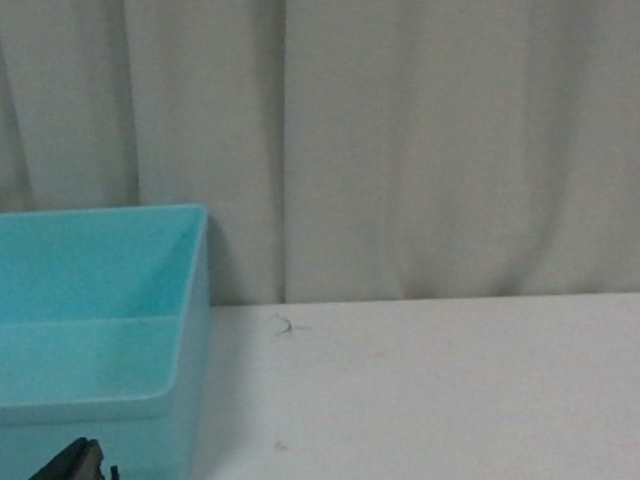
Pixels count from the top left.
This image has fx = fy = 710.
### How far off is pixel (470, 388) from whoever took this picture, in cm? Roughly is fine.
52 cm from the camera.

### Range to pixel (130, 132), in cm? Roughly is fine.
Around 54 cm.

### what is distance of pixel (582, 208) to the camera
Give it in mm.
About 581 mm.

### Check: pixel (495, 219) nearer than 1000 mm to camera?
Yes.

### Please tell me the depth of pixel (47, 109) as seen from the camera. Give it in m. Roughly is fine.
The depth is 0.52 m.

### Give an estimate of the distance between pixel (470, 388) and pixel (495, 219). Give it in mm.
About 149 mm.

